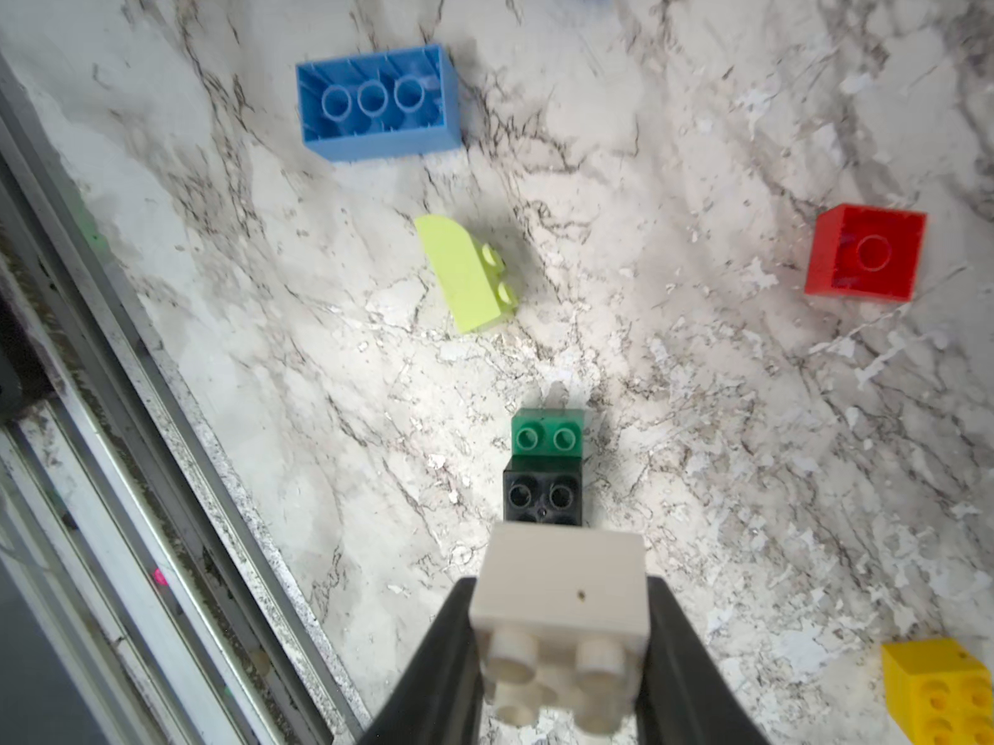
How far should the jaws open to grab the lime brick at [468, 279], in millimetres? 26 millimetres
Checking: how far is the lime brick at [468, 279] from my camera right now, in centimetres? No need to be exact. 17 centimetres
